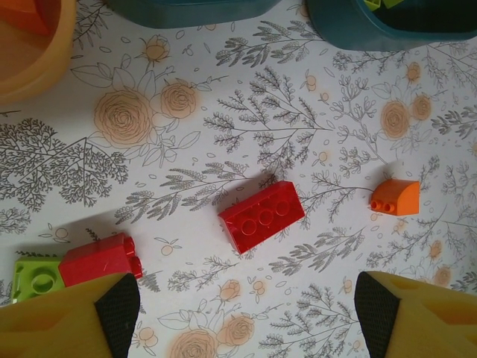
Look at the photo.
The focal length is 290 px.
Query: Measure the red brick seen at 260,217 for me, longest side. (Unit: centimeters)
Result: 6.4
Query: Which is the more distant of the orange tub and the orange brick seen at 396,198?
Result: orange brick
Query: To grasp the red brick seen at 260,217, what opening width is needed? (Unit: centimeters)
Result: 3.5
